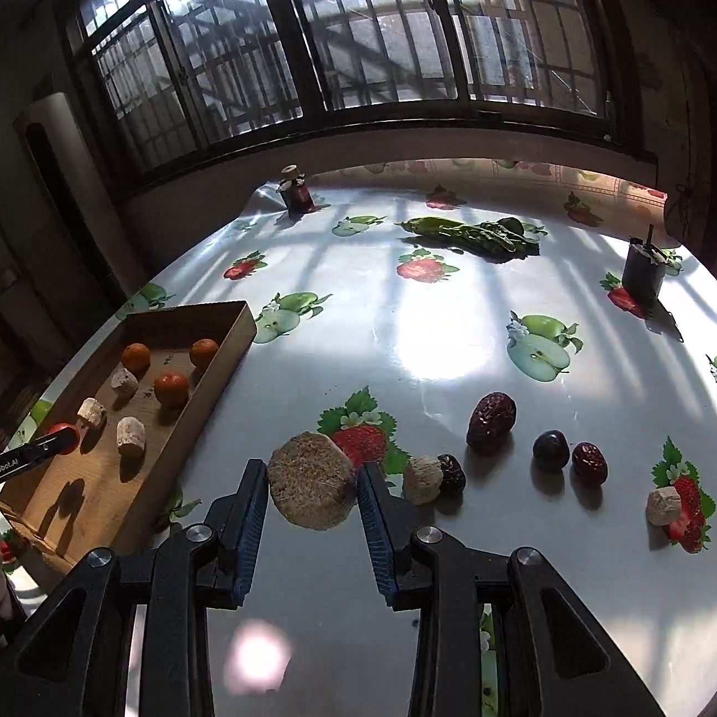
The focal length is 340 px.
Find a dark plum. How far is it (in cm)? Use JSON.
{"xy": [550, 448], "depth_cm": 16.7}
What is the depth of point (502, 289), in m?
0.31
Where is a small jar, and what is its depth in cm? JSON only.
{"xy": [295, 193], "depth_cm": 60.4}
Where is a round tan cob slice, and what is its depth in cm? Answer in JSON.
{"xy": [310, 480], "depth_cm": 10.5}
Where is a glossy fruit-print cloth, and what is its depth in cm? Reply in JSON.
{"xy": [425, 342], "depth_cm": 28.0}
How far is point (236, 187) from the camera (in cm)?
134.8
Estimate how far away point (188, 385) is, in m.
0.30
